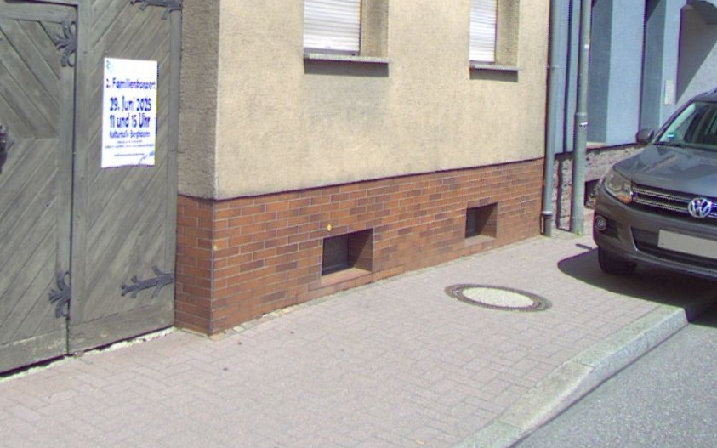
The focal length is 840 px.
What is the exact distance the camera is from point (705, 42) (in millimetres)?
16632

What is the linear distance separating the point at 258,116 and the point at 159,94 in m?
0.65

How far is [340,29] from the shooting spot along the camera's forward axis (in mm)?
6319

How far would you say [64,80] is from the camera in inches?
166

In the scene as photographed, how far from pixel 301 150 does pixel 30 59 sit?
207 centimetres

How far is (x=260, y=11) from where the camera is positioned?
5097mm

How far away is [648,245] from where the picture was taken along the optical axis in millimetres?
6991

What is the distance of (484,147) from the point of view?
8.00 metres

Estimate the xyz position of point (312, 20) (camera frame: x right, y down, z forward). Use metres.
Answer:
(-0.32, -1.40, 5.99)

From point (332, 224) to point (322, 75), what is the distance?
3.31 ft

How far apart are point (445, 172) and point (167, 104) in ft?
10.2

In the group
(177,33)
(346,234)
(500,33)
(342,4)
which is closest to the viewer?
(177,33)

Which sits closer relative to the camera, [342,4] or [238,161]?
[238,161]

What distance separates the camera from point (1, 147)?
394 centimetres

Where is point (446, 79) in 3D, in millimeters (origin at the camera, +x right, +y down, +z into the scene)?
(728, -1167, 7249)

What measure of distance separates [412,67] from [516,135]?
2171mm

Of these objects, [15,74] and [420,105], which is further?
[420,105]

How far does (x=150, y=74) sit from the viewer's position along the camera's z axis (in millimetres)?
4818

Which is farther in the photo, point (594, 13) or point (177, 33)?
point (594, 13)

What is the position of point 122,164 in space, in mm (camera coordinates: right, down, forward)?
(-1335, -309, 4660)

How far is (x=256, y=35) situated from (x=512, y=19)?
4149 millimetres

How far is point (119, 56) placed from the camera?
14.9 feet

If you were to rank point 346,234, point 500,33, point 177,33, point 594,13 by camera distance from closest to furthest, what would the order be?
point 177,33 < point 346,234 < point 500,33 < point 594,13
